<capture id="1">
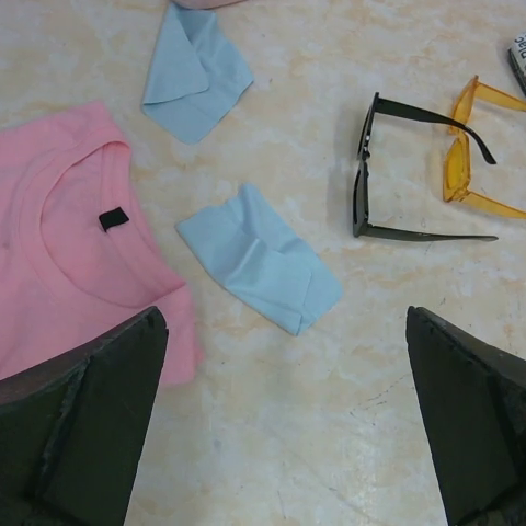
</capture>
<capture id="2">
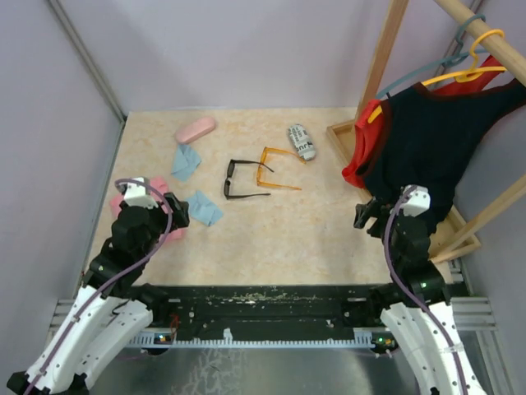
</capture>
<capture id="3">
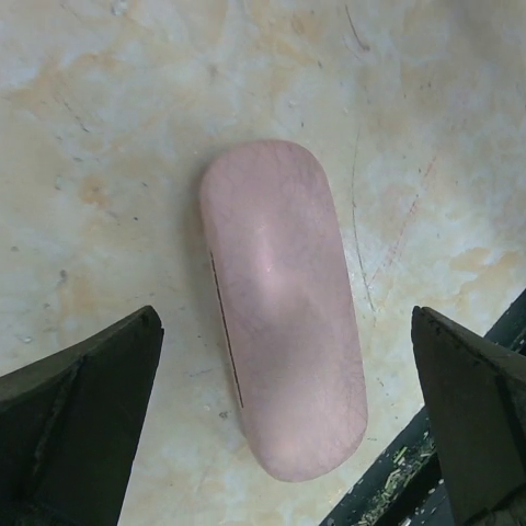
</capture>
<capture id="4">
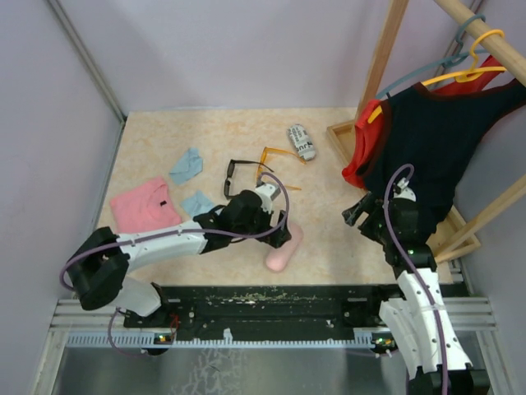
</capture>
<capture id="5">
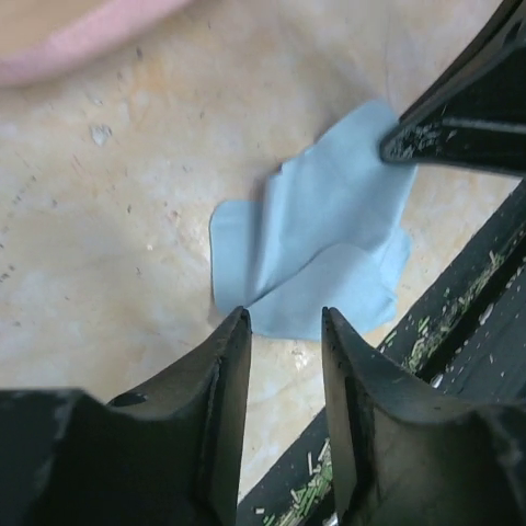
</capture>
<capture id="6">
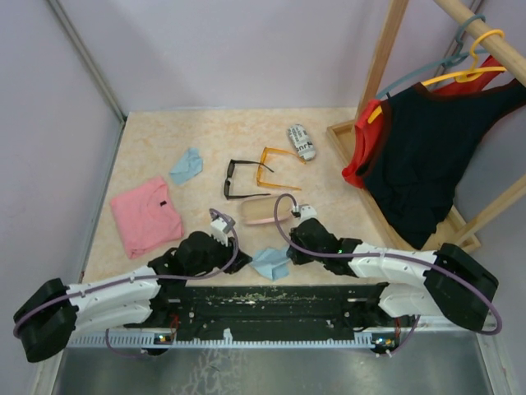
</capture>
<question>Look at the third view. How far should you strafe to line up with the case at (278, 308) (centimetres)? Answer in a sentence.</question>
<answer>The off-center distance of the case at (278, 308) from the gripper centerline is 0.3 centimetres left.</answer>
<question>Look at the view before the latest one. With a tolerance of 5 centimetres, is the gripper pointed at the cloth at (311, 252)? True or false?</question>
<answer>True</answer>
